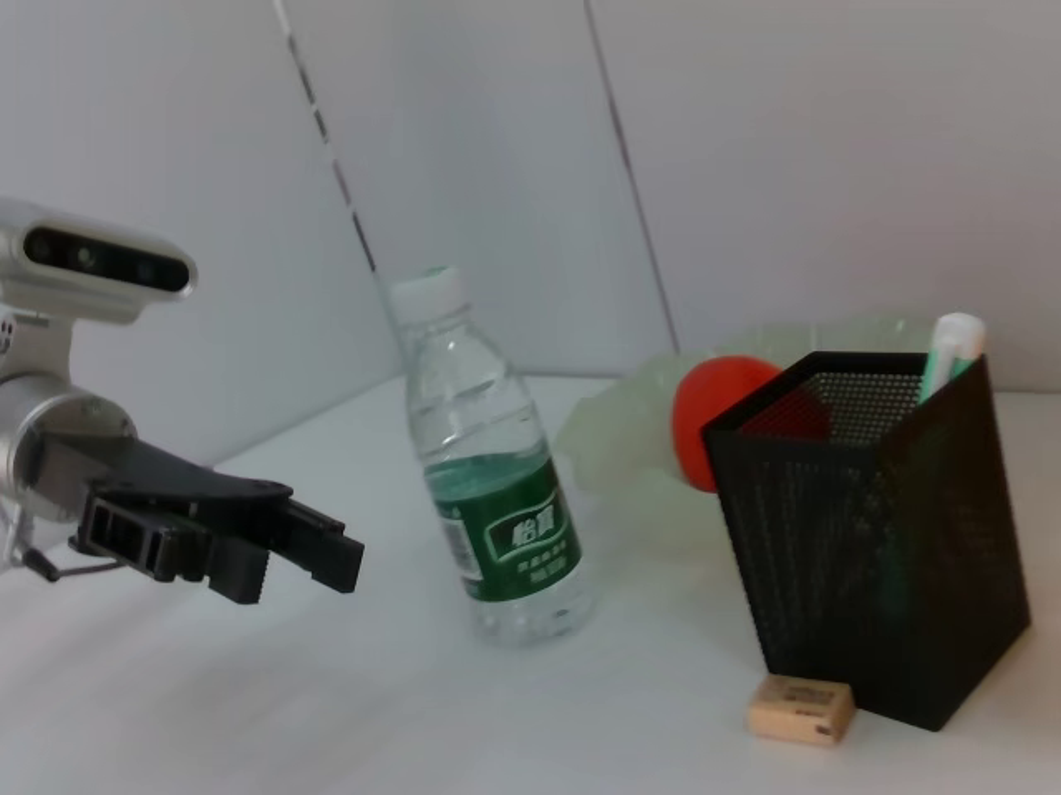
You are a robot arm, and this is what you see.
What would the eraser at pixel (801, 709) measure tip to tip? No need to be exact. Tell me briefly.
36 millimeters.
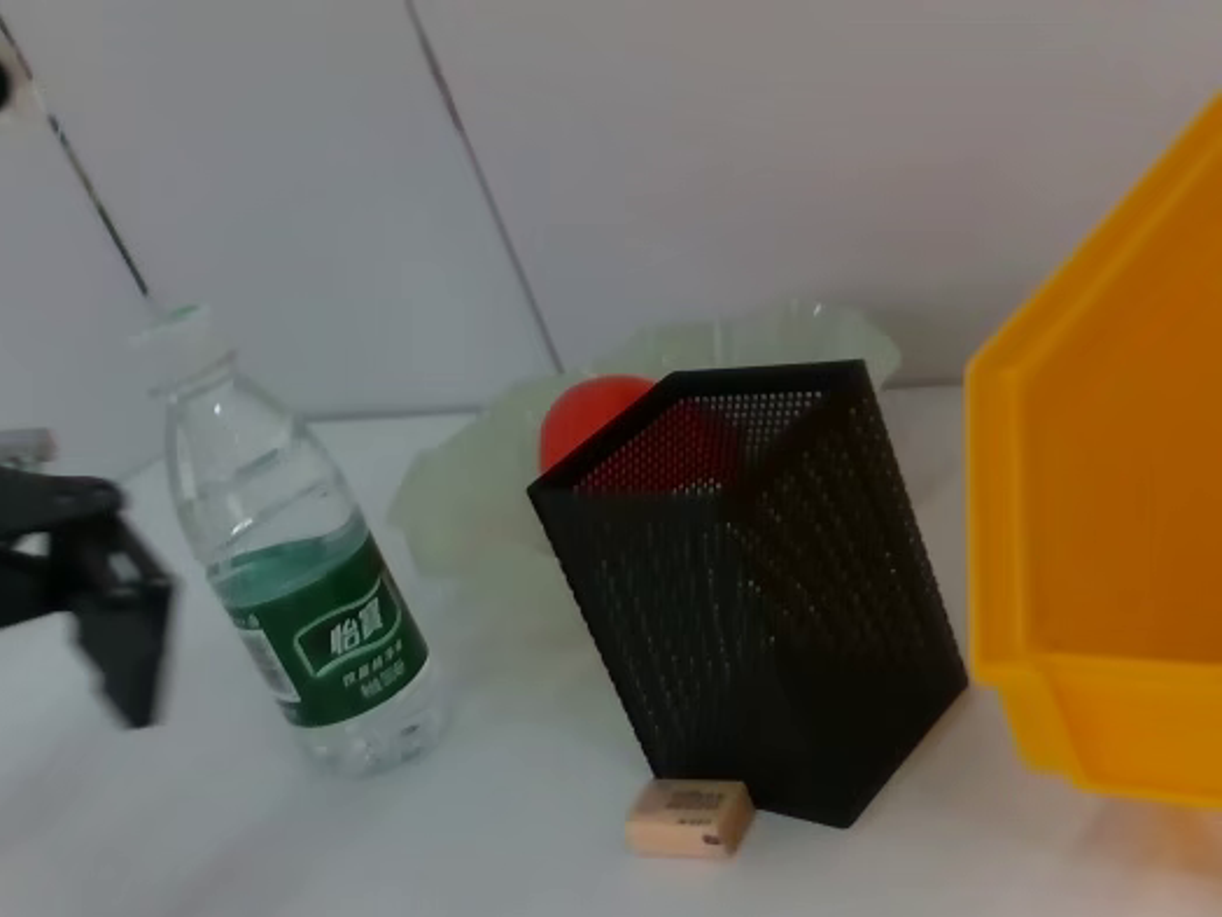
What would the bottle at pixel (302, 596) measure tip to tip? No need to be exact. Tell me briefly.
175 millimeters.
